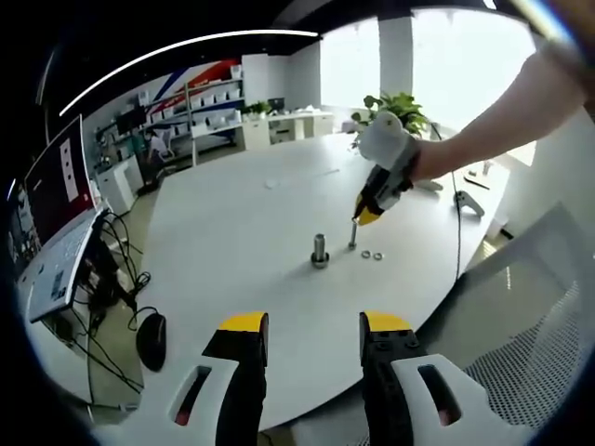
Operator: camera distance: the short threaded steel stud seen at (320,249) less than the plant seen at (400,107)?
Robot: yes
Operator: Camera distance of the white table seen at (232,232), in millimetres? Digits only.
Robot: 464
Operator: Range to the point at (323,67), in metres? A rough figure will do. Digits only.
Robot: 3.29
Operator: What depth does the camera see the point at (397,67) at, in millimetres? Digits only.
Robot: 1851
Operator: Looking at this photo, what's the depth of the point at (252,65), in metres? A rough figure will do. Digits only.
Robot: 3.91
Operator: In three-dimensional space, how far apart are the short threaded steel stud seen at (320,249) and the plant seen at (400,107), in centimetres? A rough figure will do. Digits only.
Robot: 91
